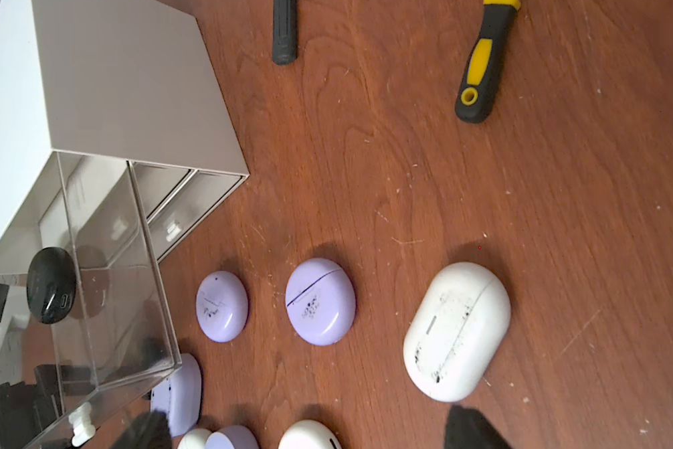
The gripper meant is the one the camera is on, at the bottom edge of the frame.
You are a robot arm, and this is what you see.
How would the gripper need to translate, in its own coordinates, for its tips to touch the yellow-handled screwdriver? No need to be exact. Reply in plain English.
3 inches right, 1 inch up and 6 inches forward.
